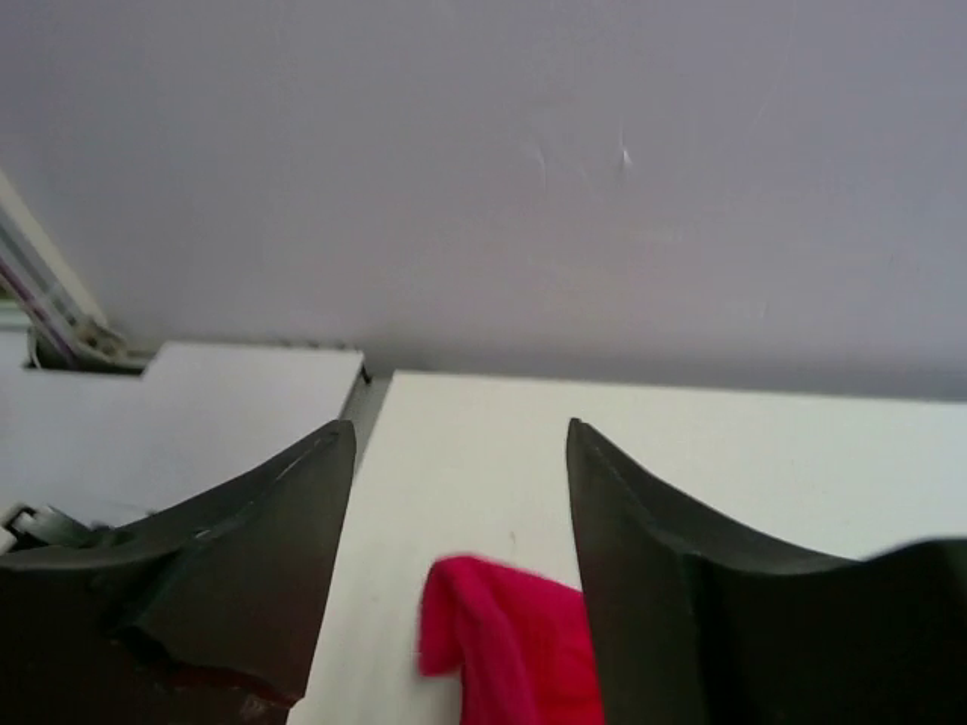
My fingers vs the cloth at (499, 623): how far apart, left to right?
Right by 0.015 metres.
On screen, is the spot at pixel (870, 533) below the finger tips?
Yes.
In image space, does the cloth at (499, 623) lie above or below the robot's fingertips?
Below.
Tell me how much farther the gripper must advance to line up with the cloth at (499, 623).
0.015 metres.
